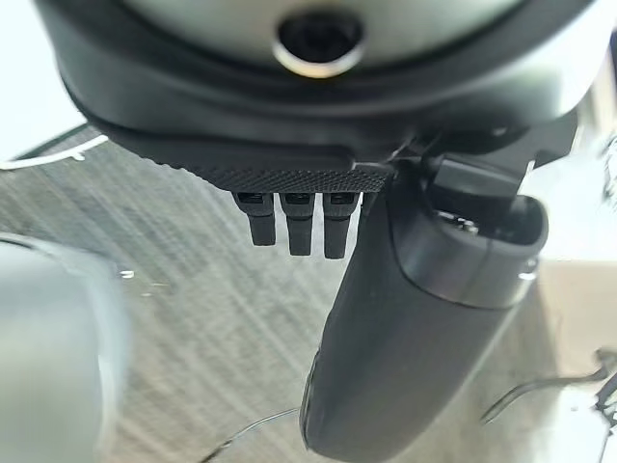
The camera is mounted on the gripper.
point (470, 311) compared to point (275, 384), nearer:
Point (470, 311)
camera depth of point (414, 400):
3 inches
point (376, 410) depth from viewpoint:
3 inches
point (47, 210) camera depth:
19 inches
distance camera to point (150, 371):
22 inches
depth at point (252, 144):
2 inches
